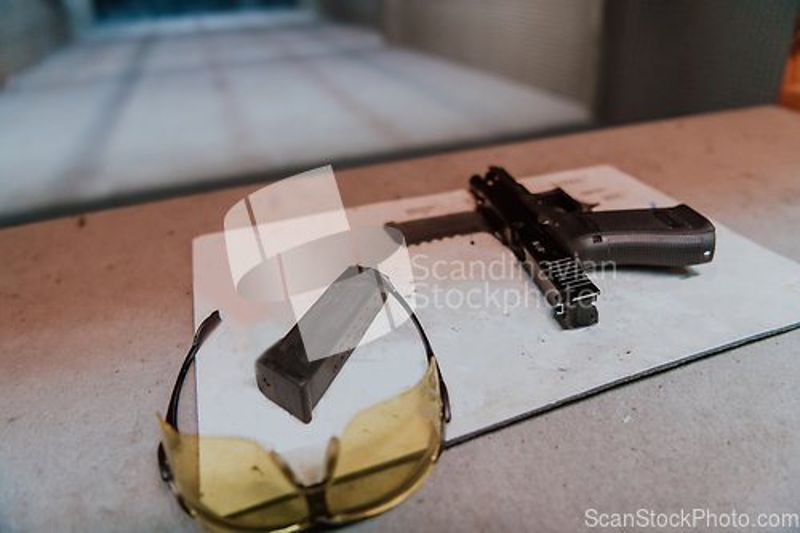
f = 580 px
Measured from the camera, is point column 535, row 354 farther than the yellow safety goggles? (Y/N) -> Y
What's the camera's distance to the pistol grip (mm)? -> 430 mm
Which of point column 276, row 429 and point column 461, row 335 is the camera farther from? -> Point column 461, row 335
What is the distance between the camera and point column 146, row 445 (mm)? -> 333 mm
